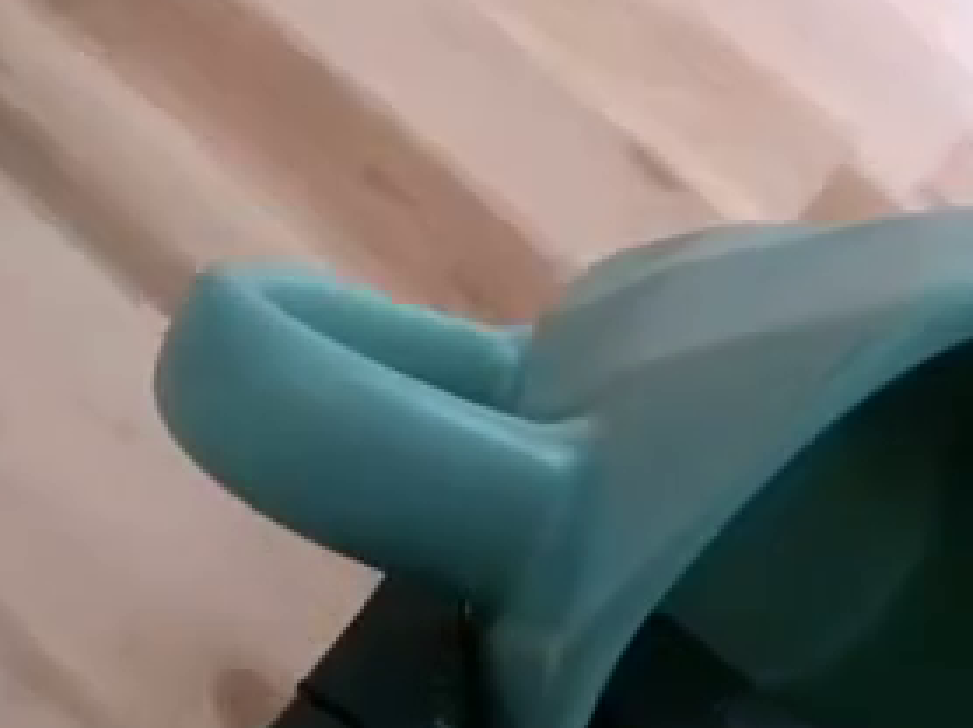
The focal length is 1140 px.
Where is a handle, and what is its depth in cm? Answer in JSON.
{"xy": [330, 390], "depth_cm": 9.4}
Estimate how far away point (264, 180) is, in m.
0.329
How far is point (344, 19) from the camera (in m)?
0.339
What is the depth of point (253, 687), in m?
0.307
